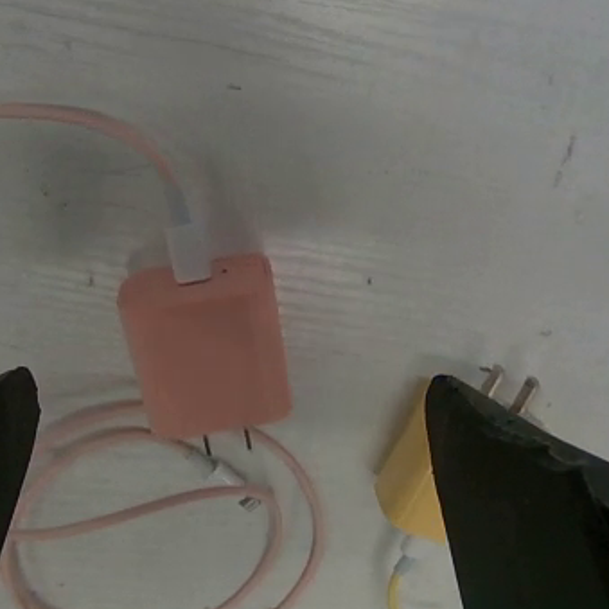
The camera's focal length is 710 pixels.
Sweeping sideways from the photo's centre, which direction gets you to the small salmon-pink cube-shaped charger plug at pixel (x=205, y=342) before you hit the edge, left or right?
Answer: left
Along the image's horizontal, which way should someone push the small salmon-pink cube-shaped charger plug at pixel (x=205, y=342) to move it toward the yellow plug at pixel (x=405, y=485), left or right?
Answer: right
